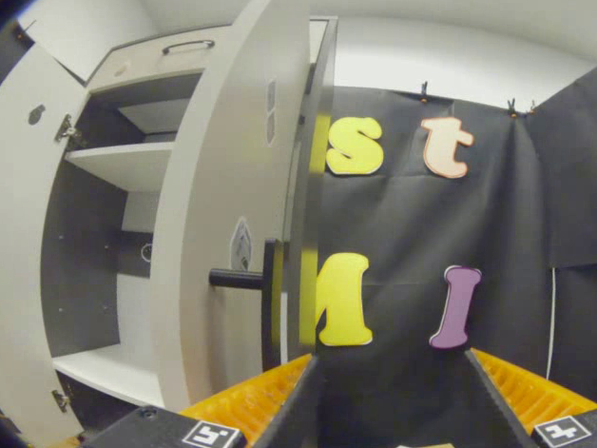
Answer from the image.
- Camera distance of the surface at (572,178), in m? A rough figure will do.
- 0.60 metres
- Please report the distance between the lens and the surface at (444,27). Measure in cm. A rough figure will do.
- 112 centimetres
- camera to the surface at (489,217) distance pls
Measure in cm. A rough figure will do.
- 76 centimetres
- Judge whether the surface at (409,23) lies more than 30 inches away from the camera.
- yep
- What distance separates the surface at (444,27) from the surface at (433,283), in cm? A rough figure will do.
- 143 centimetres
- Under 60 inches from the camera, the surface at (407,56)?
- yep
